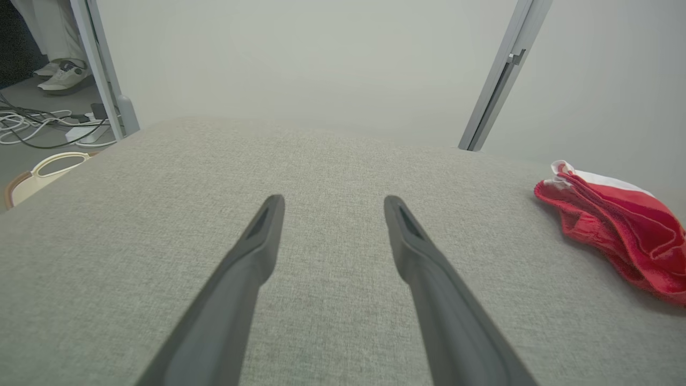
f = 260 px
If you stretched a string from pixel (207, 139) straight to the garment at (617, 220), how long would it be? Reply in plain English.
The vector from pixel (207, 139) to the garment at (617, 220) has a length of 0.454m.
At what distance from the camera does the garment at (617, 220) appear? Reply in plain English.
Along the camera's viewing axis, the garment at (617, 220) is 0.216m out.
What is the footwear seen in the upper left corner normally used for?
Shoes are used to protect and support the feet while walking.
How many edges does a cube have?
Twelve edges
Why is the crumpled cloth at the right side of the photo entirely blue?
It isn't blue; it's red and white.
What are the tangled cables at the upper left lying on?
The cables are lying on the floor.
